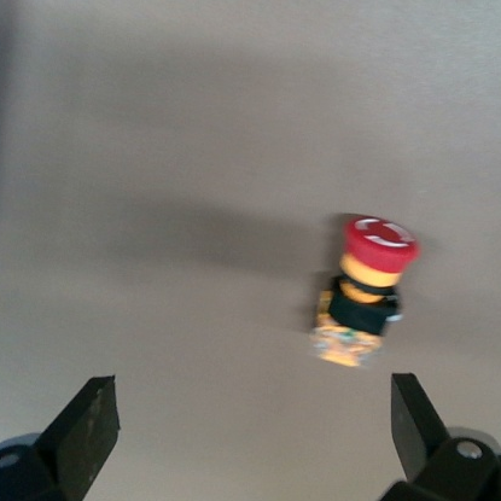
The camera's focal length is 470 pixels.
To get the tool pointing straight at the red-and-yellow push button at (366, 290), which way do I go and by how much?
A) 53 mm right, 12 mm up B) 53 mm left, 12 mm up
A
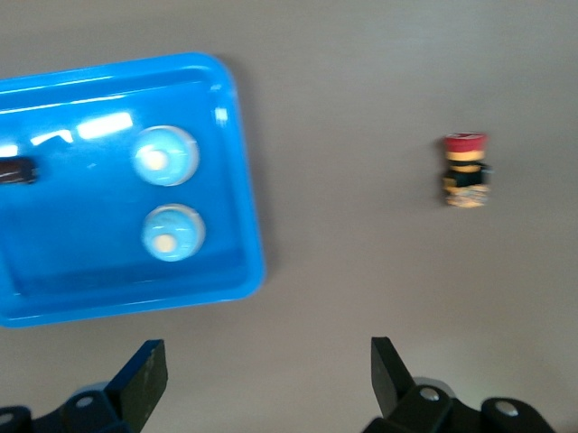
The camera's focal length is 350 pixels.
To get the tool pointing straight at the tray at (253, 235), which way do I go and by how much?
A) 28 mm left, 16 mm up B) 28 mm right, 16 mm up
A
